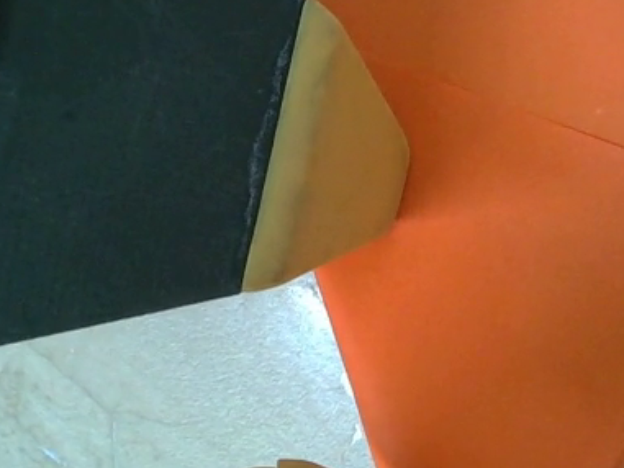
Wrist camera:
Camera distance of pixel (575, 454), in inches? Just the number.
3.9
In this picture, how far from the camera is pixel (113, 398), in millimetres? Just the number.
161
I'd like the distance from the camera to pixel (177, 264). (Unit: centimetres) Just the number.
7.2
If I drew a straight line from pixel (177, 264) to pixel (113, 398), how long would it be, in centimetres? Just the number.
10.4
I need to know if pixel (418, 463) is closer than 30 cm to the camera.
Yes
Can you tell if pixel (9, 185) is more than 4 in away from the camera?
No
